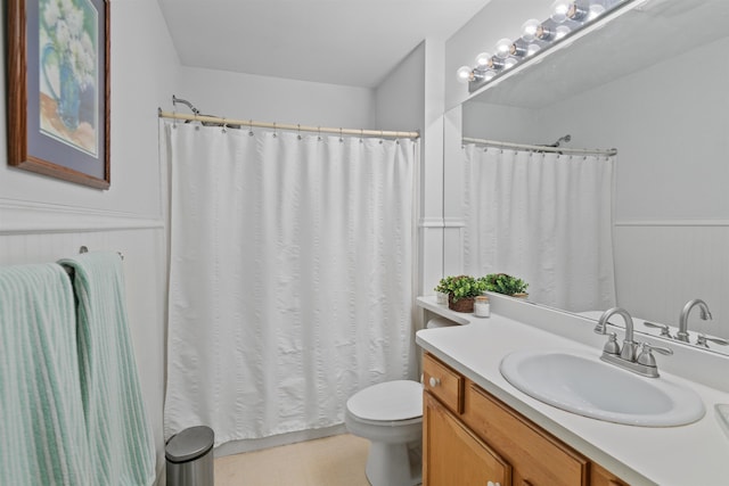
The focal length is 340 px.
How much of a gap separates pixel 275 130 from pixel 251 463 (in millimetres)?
2004

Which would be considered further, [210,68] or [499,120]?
[210,68]

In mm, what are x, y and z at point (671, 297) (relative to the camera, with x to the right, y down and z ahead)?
(999, 178, 1113)

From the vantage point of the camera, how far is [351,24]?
197 cm

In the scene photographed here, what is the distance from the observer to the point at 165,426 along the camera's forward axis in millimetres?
1834

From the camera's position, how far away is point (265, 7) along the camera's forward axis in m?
1.81

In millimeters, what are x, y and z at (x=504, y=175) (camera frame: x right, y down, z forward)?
(741, -357, 1816)

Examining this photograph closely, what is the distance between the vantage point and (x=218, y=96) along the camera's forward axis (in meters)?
2.50

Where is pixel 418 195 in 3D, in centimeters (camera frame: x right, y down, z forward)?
(35, -31, 223)

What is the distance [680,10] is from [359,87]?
2.09m

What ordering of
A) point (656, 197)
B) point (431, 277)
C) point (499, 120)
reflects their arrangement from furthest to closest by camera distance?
point (431, 277), point (499, 120), point (656, 197)

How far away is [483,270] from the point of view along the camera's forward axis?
6.42 feet

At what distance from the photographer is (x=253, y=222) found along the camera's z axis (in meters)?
1.97

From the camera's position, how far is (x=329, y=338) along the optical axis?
6.89 ft

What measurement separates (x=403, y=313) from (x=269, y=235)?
3.21ft

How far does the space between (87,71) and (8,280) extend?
72cm

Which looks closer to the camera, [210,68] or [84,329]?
[84,329]

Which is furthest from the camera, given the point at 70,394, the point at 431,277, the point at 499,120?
the point at 431,277

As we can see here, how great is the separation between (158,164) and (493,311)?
6.28 feet

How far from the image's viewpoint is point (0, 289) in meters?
0.49

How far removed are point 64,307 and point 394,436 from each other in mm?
1414

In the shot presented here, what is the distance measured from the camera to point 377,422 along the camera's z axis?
1.59m

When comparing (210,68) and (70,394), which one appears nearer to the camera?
(70,394)
